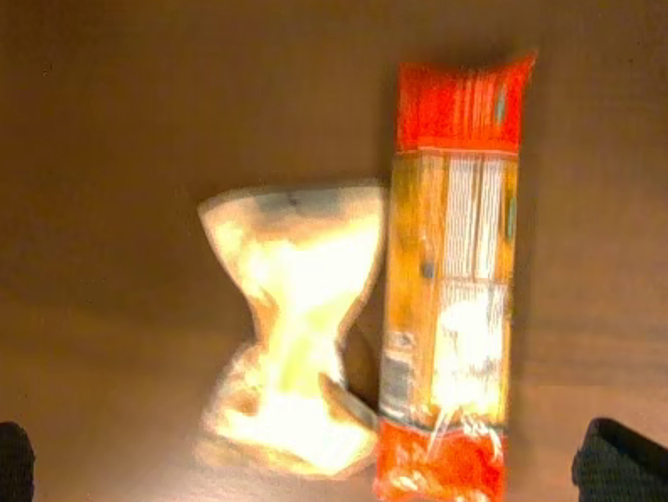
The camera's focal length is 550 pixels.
[request] Given the spot at 497,9 and the spot at 206,0, return the one closer to the camera.
[reply] Depth-wise, of the spot at 497,9 and the spot at 206,0, the nearer is the spot at 497,9.
[request] camera to the spot at 349,201 distance pls
Roughly is fine.
[reply] In this image, the depth of the spot at 349,201 is roughly 399 mm.
[request] Depth check: is the spot at 167,332 in front of the spot at 382,484 from the camera's point of view? Yes or no?
[reply] No
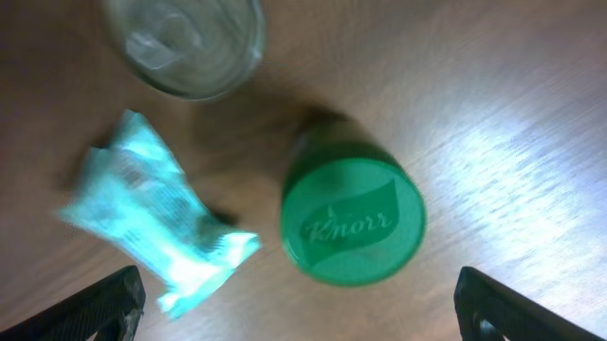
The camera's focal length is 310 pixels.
[request] Given the spot at 370,103 and the spot at 43,256, return the one closer to the camera.
[reply] Depth-wise, of the spot at 370,103 and the spot at 43,256, the nearer is the spot at 370,103.
[request] camera to the spot at 303,52 distance pls
Roughly is fine.
[reply] In this image, the depth of the spot at 303,52 is roughly 190 mm.
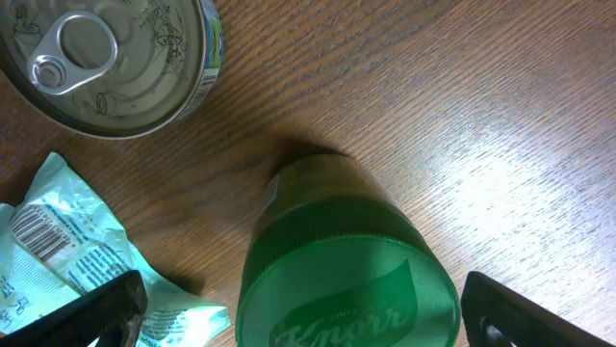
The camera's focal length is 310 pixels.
[request] Given the spot at 239,155 and the spot at 192,66, return the one closer to the camera.
[reply] Depth-wise, of the spot at 239,155 and the spot at 192,66, the nearer is the spot at 192,66.
[request] camera to the spot at 460,208 distance pls
Roughly is fine.
[reply] In this image, the depth of the spot at 460,208 is roughly 172 mm.
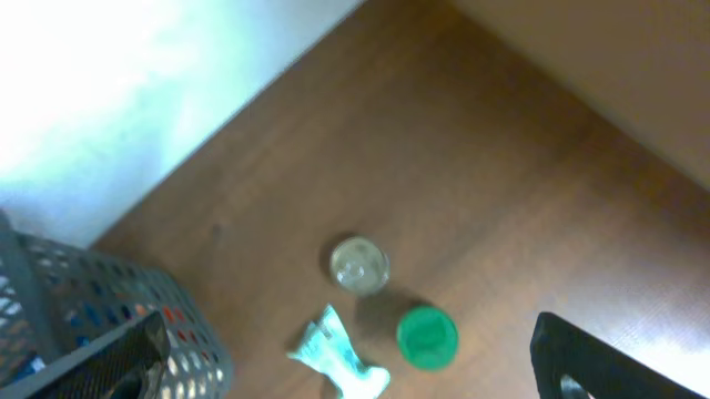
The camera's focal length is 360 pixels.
[request] Given the spot at 657,111 and the spot at 266,132, return the one closer to the camera.
[reply] Depth-wise, of the spot at 657,111 and the spot at 266,132, the nearer is the spot at 657,111.
[request] camera to the spot at 405,284 distance pls
Roughly is fine.
[reply] In this image, the depth of the spot at 405,284 is roughly 488 mm.
